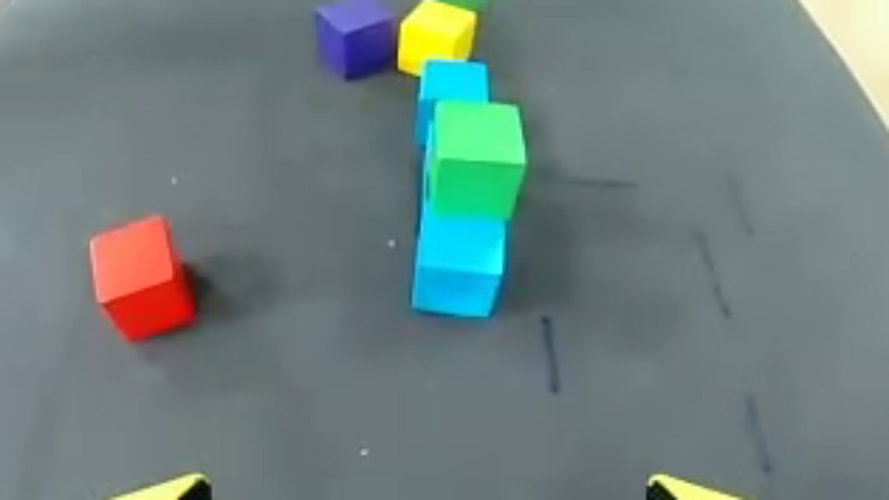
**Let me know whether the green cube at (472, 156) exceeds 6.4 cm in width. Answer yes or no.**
no

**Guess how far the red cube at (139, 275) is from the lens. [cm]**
Looking through the camera, the red cube at (139, 275) is about 18.6 cm away.

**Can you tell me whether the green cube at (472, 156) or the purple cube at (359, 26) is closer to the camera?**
The nearer to the camera, of the green cube at (472, 156) and the purple cube at (359, 26), is the green cube.

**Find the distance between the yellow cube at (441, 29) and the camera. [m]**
The camera is separated from the yellow cube at (441, 29) by 0.278 m.

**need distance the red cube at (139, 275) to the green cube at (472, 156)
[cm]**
The 3D distance between the red cube at (139, 275) and the green cube at (472, 156) comes to 12.0 cm.

